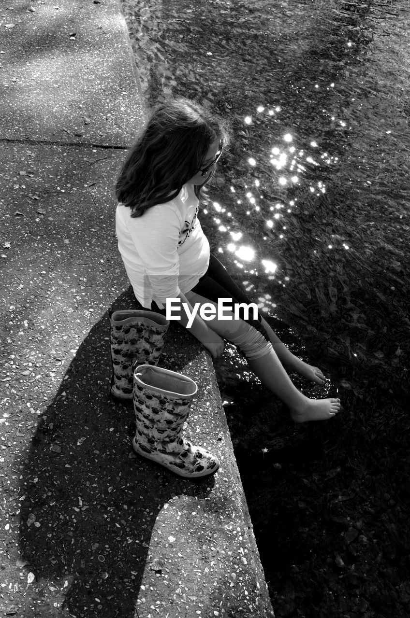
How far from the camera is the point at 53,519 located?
1800 millimetres

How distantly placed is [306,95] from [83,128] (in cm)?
209

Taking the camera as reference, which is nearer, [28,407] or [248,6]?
[28,407]

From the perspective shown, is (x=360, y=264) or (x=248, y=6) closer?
(x=360, y=264)

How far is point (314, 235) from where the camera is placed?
11.3ft

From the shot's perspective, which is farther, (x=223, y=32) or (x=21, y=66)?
(x=223, y=32)

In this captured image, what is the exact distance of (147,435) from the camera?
1.89 m

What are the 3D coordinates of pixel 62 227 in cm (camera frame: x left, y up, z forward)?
(81, 46, 293)

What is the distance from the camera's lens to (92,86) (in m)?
4.07

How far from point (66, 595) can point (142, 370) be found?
751 millimetres

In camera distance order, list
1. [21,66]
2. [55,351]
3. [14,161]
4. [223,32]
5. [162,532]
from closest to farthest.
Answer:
[162,532] < [55,351] < [14,161] < [21,66] < [223,32]

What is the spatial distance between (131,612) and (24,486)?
22.6 inches

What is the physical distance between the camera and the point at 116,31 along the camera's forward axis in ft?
15.9

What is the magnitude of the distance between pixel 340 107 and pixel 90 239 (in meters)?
2.76

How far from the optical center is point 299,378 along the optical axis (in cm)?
279

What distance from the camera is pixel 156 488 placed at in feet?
6.39

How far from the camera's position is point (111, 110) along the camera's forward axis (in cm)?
388

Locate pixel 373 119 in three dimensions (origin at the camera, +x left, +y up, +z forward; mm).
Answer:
(-1429, 1610, 4395)

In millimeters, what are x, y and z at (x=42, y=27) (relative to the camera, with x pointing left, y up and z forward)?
(1441, 2502, 4590)

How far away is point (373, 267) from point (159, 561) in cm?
228

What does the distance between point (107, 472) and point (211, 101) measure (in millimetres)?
3384

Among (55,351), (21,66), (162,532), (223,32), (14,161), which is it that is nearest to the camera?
(162,532)

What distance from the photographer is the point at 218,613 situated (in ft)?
5.47
